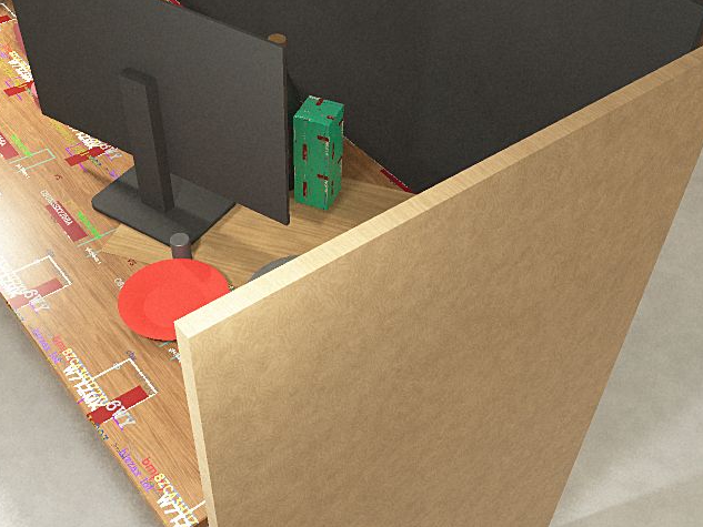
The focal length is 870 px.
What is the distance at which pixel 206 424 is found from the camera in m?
0.73

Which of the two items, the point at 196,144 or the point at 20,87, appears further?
the point at 20,87

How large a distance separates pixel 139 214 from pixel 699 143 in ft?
3.10

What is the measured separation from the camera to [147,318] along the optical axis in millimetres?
1394

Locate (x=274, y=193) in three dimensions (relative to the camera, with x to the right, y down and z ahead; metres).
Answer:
(-0.123, -0.112, 1.400)

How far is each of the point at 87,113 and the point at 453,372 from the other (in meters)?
0.89

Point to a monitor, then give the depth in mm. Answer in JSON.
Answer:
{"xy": [166, 107], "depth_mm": 1413}

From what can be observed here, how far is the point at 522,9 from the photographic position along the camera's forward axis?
4.854 ft

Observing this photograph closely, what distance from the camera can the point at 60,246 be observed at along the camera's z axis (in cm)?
150.7

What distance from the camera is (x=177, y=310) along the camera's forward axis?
1410 mm

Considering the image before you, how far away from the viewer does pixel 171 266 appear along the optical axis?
1.46m

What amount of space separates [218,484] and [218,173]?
2.435 feet

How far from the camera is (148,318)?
139.5 centimetres

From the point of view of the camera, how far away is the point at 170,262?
1.46m

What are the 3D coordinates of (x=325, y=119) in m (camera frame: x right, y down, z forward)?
(-0.043, -0.243, 1.469)

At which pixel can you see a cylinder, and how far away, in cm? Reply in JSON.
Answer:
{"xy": [180, 246], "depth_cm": 145.0}

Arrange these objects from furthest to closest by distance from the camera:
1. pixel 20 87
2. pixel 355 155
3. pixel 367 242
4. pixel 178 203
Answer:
pixel 20 87
pixel 355 155
pixel 178 203
pixel 367 242

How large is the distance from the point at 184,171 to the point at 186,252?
142 mm

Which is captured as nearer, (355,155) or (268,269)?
(268,269)

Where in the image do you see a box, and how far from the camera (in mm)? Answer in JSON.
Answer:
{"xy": [318, 152], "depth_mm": 1505}

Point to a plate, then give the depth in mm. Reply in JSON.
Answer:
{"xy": [168, 295], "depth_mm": 1431}
